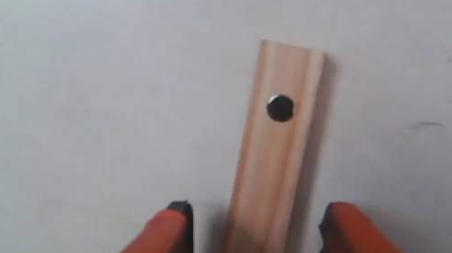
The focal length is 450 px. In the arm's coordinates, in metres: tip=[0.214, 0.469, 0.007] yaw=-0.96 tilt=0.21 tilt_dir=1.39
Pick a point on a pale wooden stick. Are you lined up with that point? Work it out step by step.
Pale wooden stick: at (277, 143)
Going straight down, the gripper lands at: (263, 227)
Gap right in the image: about 0.004 m
Gap up in the image: about 0.024 m
Image right, in the arm's axes = (cos(yaw), sin(yaw)) = (cos(-0.96), sin(-0.96)) = (0.574, -0.819)
Image up, in the arm's axes = (-sin(yaw), cos(yaw)) = (0.819, 0.574)
Move = gap right * image right + gap up * image up = 0.004 * (0.574, -0.819) + 0.024 * (0.819, 0.574) = (0.022, 0.011) m
Goal = tip + move = (0.214, 0.469) + (0.022, 0.011) = (0.236, 0.480) m
Distance to move = sqrt(0.022^2 + 0.011^2) = 0.025 m
Lined up (within 0.02 m)? 0.025 >= 0.02, so no
